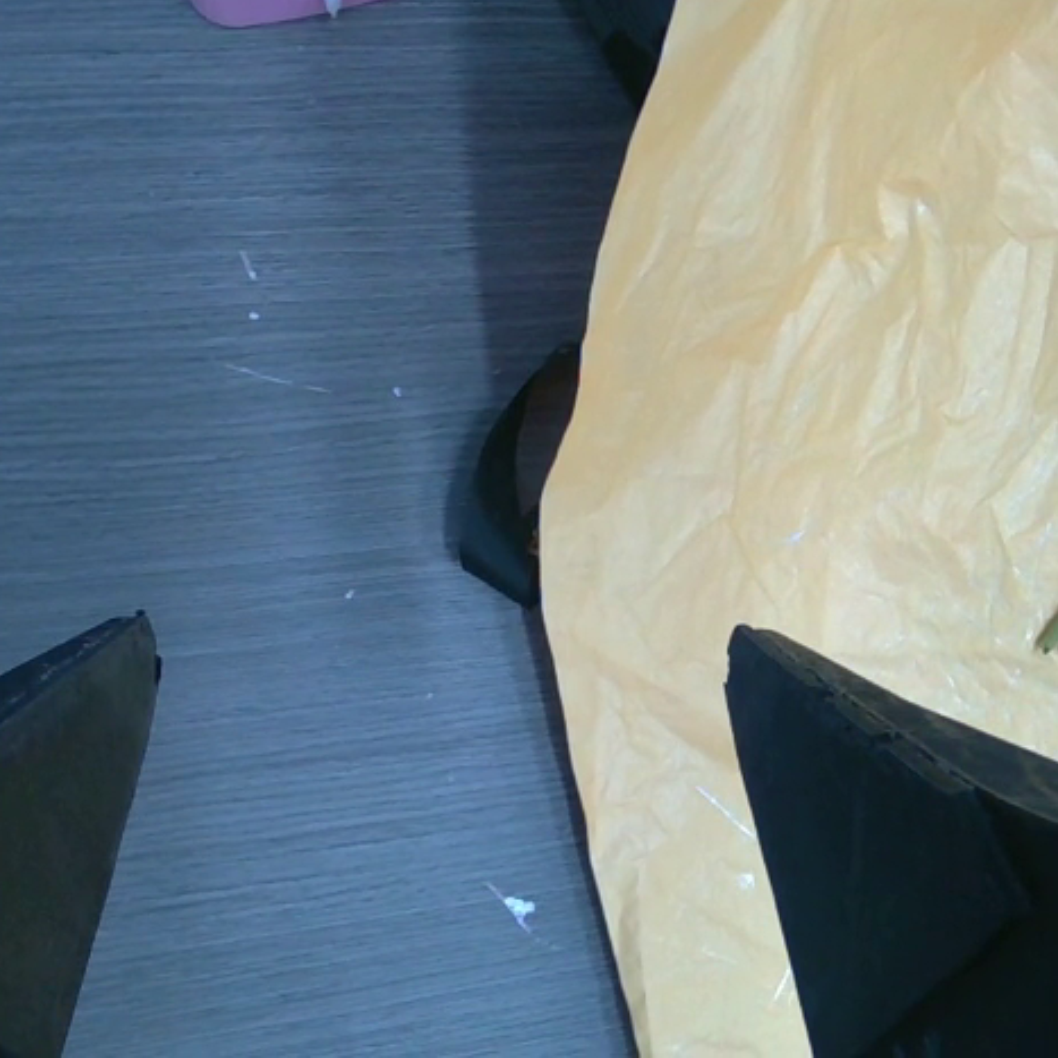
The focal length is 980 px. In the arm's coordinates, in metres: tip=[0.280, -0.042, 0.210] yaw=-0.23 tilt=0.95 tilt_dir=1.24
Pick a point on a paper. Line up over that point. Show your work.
Paper: at (986, 175)
Where the gripper would land: (360, 606)
Error right in the picture: about 0.218 m
Error up in the picture: about 0.154 m
Picture right, in the arm's axes = (cos(yaw), sin(yaw)) = (cos(-0.23), sin(-0.23)) = (0.974, -0.228)
Picture up, in the arm's axes = (-sin(yaw), cos(yaw)) = (0.228, 0.974)
Move = error right * picture right + error up * picture up = 0.218 * (0.974, -0.228) + 0.154 * (0.228, 0.974) = (0.247, 0.100) m
New position = tip + move = (0.280, -0.042) + (0.247, 0.100) = (0.527, 0.058) m
Length of the move = sqrt(0.247^2 + 0.100^2) = 0.266 m
Lined up to begin with (within 0.02 m)? 0.266 >= 0.02, so no
